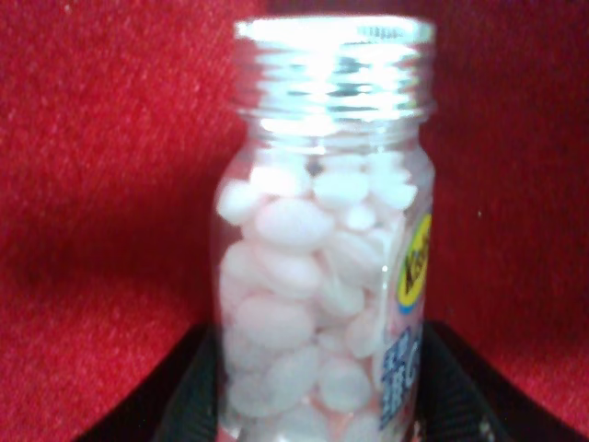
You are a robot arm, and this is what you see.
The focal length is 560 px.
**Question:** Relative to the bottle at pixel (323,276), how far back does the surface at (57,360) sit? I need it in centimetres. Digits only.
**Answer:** 3.7

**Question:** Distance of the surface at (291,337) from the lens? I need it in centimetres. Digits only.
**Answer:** 9.3

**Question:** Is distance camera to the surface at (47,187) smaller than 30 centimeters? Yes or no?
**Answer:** Yes

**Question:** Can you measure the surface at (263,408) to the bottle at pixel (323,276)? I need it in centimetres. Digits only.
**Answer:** 2.7

